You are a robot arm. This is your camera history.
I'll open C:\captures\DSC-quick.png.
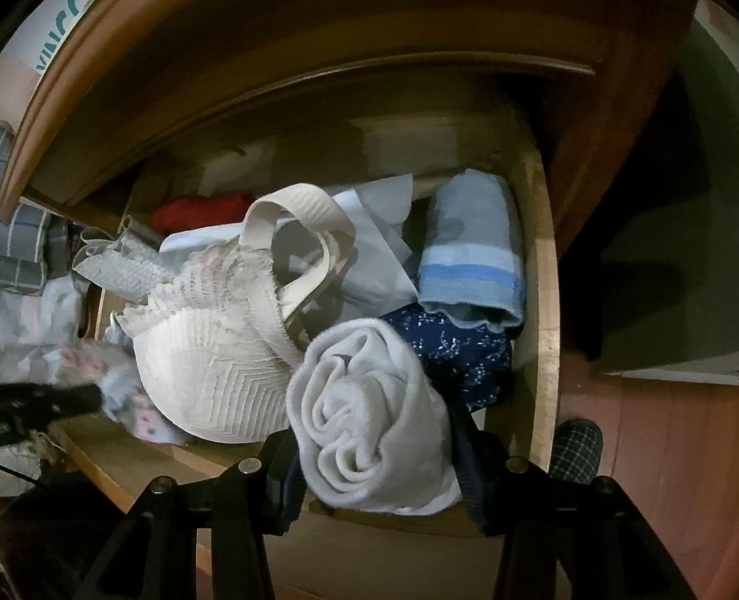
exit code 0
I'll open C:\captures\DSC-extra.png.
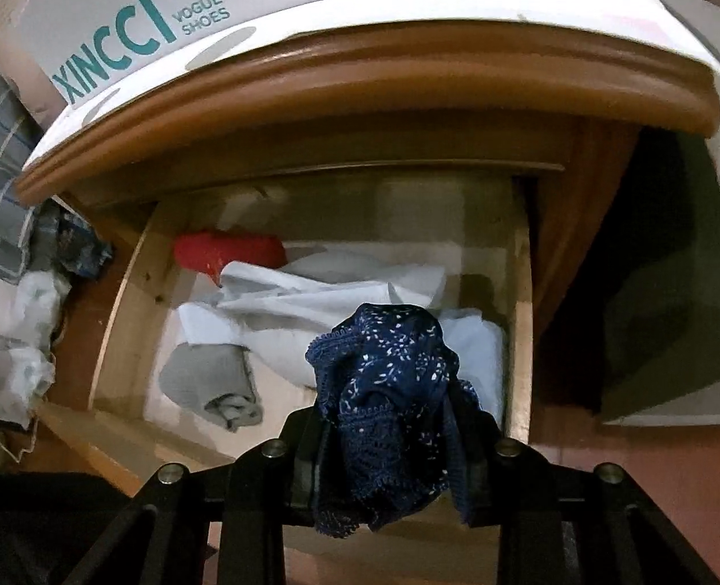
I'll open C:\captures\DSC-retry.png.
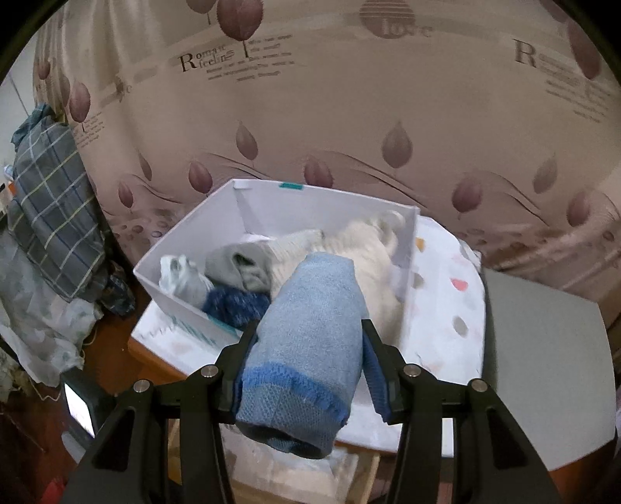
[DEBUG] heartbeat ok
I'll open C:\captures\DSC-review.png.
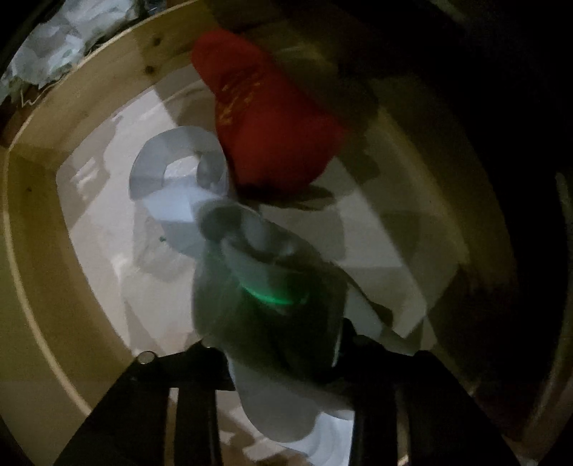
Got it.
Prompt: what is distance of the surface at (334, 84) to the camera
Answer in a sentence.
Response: From the lens, the surface at (334, 84) is about 12.4 cm away.

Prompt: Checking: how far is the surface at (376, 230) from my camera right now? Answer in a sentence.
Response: The distance between the lens and the surface at (376, 230) is 12.3 cm.

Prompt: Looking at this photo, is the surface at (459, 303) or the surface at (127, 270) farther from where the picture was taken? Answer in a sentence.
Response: Comparing how far the surface at (459, 303) and the surface at (127, 270) are from the camera, the farther is the surface at (459, 303).

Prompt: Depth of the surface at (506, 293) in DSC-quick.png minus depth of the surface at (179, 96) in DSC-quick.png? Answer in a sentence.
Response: The surface at (506, 293) in DSC-quick.png sits deeper in the scene than the surface at (179, 96) in DSC-quick.png, by 4.6 cm.

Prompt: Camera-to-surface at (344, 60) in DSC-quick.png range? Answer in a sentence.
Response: The distance from the camera to the surface at (344, 60) in DSC-quick.png is 8.5 cm.

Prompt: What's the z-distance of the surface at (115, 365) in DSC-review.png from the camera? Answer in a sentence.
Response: The distance from the camera to the surface at (115, 365) in DSC-review.png is 9.4 cm.

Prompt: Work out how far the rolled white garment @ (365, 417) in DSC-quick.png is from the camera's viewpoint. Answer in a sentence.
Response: The distance from the camera to the rolled white garment @ (365, 417) in DSC-quick.png is 8.1 cm.

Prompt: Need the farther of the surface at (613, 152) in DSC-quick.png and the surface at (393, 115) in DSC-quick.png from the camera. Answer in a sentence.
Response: Between the surface at (613, 152) in DSC-quick.png and the surface at (393, 115) in DSC-quick.png, the object deeper in the scene is the surface at (393, 115) in DSC-quick.png.

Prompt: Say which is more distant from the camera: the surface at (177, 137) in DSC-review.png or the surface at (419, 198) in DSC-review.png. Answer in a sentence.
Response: When the surface at (177, 137) in DSC-review.png and the surface at (419, 198) in DSC-review.png are compared by camera distance, the farther is the surface at (419, 198) in DSC-review.png.

